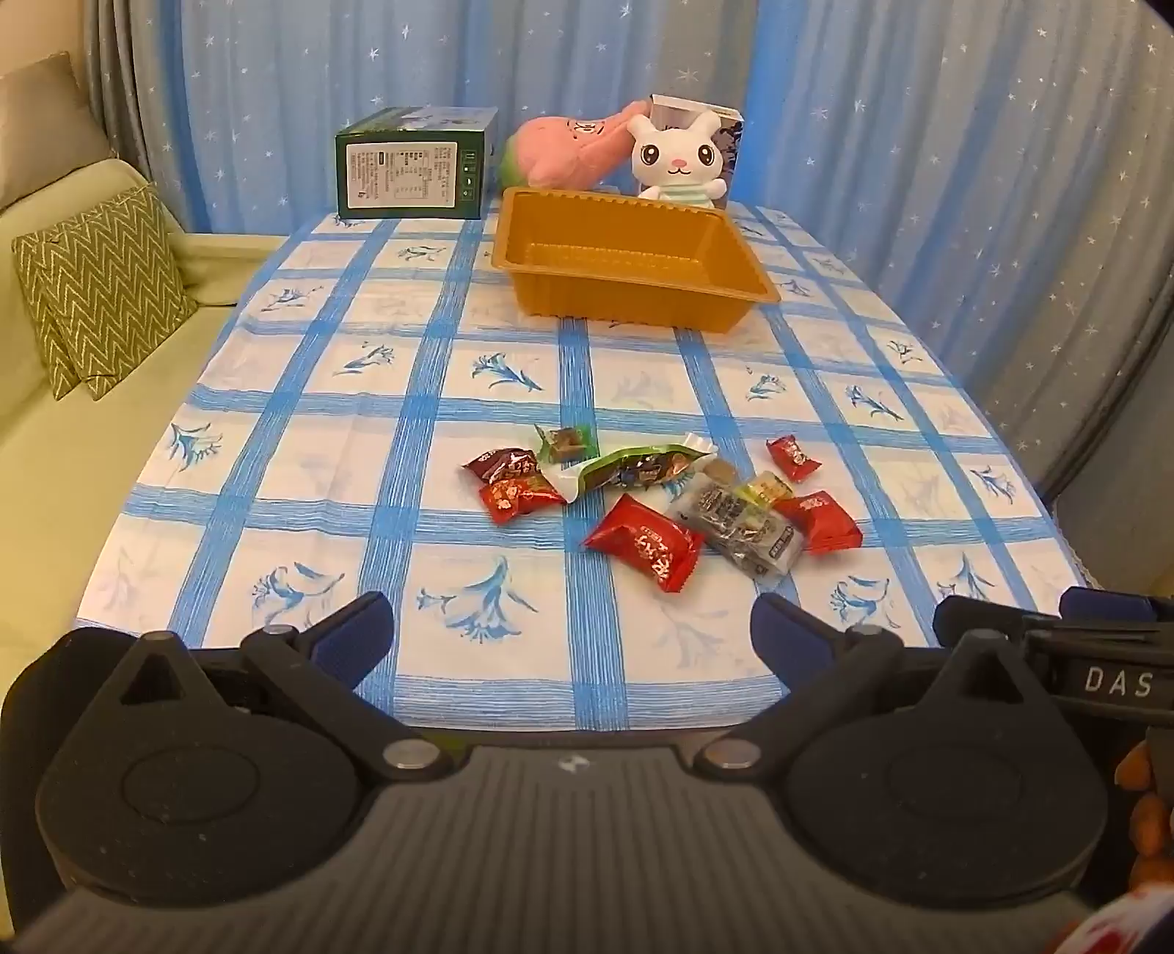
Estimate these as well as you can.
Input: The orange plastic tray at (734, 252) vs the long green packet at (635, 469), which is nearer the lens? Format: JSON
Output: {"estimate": "long green packet"}
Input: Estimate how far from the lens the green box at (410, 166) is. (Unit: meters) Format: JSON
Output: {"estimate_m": 0.626}
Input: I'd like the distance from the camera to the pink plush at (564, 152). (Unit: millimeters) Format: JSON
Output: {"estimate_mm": 685}
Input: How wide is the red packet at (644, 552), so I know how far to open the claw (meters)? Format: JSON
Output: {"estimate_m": 0.035}
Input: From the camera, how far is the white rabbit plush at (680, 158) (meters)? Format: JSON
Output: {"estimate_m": 0.631}
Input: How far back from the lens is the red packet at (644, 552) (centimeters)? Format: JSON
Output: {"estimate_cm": 30.8}
